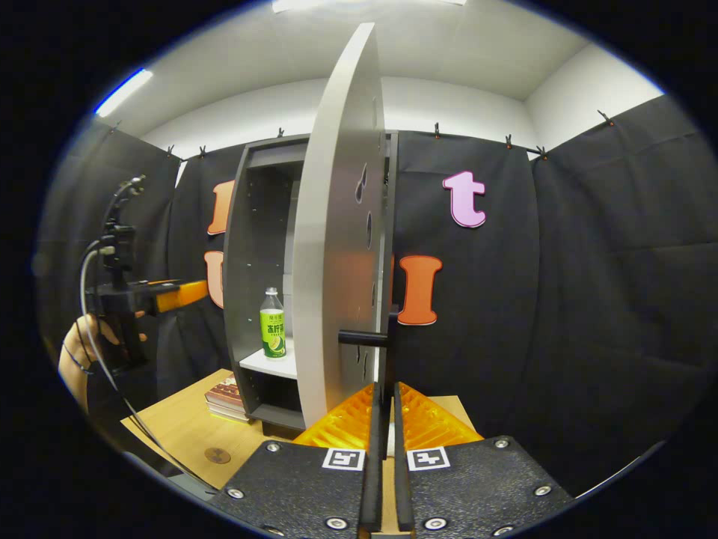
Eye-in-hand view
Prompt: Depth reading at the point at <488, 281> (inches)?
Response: About 36 in.

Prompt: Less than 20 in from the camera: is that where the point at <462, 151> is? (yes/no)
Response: No.

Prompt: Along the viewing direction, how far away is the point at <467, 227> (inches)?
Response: About 38 in.

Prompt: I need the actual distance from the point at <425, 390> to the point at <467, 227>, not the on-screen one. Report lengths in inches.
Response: About 34 in.

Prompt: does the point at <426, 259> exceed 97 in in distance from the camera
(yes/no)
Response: No.

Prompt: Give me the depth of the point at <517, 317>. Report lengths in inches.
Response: About 34 in.

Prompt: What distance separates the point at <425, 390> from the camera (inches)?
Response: About 38 in.

